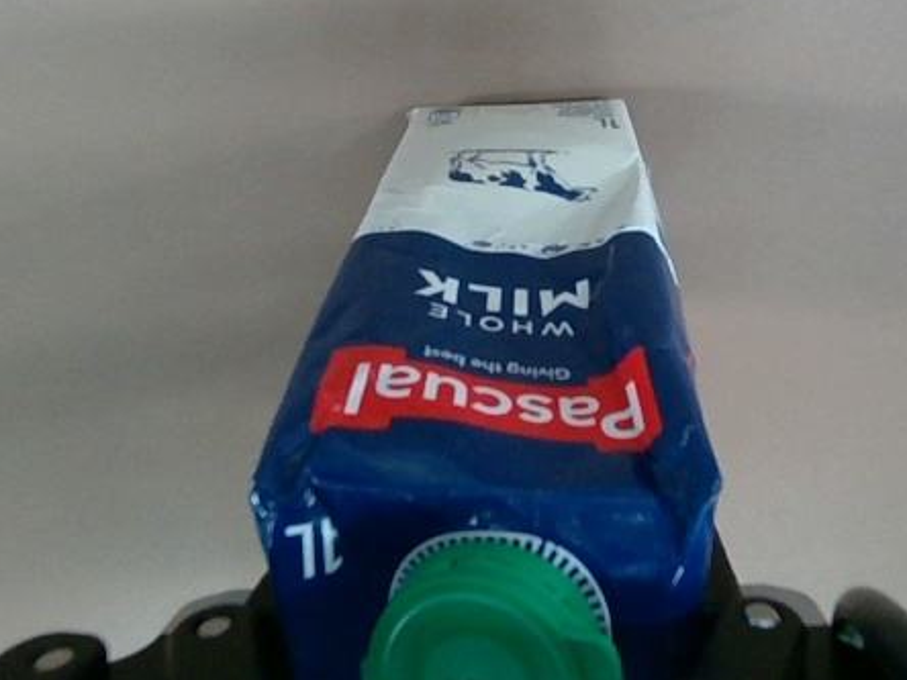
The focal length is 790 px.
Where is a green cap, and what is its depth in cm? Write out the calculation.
Location: (489, 642)
Edge pixels: (372, 636), (607, 636)
Size in the image = 607 - 372 = 235 px
Physical size ≈ 3.0 cm
Distance = focal length · physical size / size in the image = 790 · 3.0 / 235 = 10.1 cm
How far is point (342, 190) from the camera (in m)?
0.307
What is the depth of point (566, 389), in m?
0.127
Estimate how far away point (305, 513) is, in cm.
10.2
